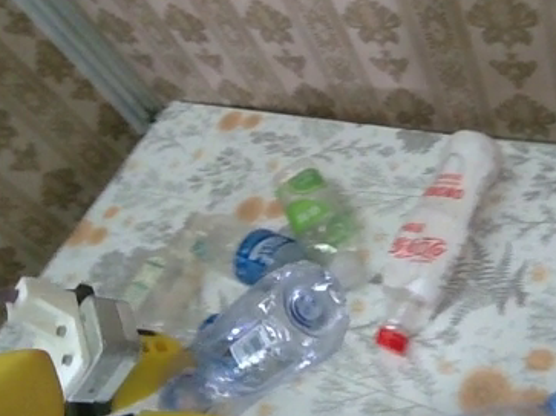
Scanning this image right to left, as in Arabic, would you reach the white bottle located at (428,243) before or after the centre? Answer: before
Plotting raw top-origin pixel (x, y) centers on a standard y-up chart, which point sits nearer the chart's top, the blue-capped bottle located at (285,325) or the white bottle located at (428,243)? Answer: the blue-capped bottle
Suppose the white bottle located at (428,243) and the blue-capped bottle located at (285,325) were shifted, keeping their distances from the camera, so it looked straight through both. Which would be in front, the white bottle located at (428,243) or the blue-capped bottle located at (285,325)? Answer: the blue-capped bottle
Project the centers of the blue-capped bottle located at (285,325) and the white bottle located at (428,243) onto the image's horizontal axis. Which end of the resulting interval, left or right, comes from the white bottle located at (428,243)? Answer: right
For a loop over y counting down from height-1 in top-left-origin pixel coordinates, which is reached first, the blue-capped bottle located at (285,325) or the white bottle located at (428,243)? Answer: the blue-capped bottle
